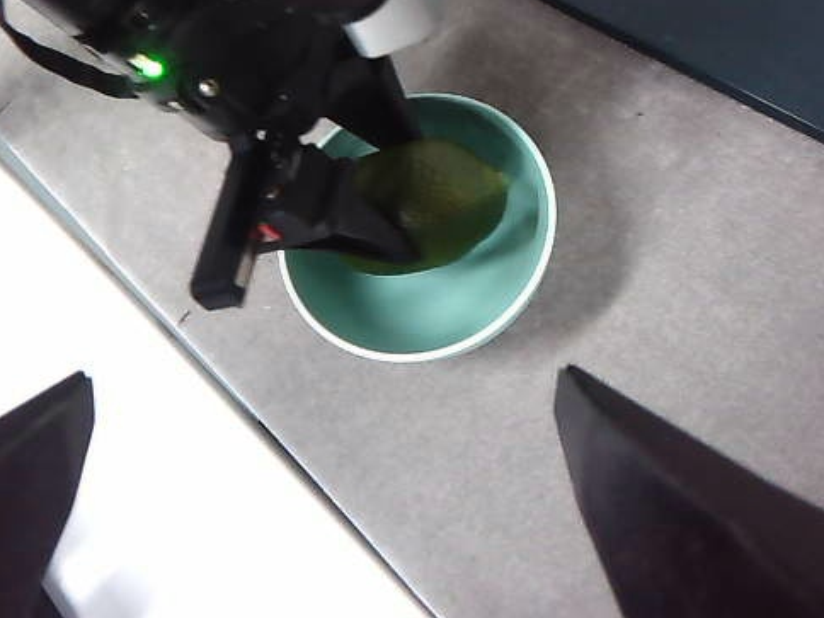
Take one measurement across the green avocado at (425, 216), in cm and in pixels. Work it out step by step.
Real size ≈ 5.2 cm
Edge pixels: (418, 270), (437, 140)
Apparent size = sqrt((437 - 418)^2 + (270 - 140)^2) = 131 px
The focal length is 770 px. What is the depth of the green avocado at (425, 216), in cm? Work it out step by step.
Depth = focal length * real size / apparent size = 770 * 5.2 / 131 = 30.6 cm
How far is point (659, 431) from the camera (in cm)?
9.8
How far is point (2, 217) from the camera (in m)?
0.483
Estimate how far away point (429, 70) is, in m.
0.409
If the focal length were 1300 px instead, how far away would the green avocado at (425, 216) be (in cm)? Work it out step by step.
Depth = focal length * real size / apparent size = 1300 * 5.2 / 131 = 51.6 cm
